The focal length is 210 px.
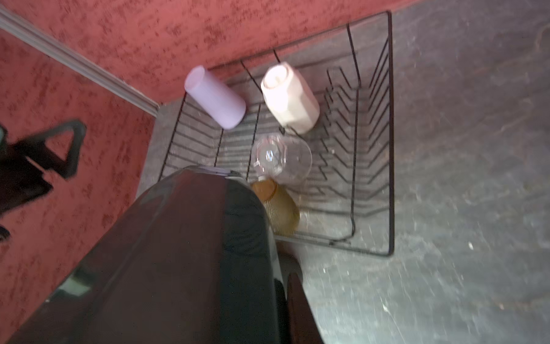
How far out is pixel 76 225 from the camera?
60.5cm

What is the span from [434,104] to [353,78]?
6.06 inches

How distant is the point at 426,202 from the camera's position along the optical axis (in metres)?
0.311

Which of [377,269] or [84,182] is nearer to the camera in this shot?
[377,269]

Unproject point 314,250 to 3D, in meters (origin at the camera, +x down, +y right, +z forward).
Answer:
(0.131, 0.071, 0.370)

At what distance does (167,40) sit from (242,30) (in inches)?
8.36

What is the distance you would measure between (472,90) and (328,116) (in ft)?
0.748

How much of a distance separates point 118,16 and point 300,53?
457 mm

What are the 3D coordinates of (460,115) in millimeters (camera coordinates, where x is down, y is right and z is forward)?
(-84, 290, 320)

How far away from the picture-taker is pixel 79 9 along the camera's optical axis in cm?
48.6

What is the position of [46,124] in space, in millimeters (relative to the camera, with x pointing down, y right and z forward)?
(-124, -632, 566)

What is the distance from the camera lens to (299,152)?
1.165 feet

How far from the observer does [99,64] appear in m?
0.652

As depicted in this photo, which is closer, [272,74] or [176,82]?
[272,74]

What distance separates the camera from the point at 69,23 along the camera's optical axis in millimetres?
522

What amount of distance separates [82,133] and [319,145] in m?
0.377

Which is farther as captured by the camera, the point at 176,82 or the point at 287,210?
the point at 176,82

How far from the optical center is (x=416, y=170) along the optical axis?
0.328 metres

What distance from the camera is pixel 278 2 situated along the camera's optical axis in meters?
0.448

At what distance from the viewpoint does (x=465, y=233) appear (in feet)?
0.923

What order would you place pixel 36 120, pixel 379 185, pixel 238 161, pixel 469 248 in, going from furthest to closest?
pixel 36 120 → pixel 238 161 → pixel 379 185 → pixel 469 248

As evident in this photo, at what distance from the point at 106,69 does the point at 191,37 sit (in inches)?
14.01

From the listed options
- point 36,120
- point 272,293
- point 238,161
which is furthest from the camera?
point 36,120
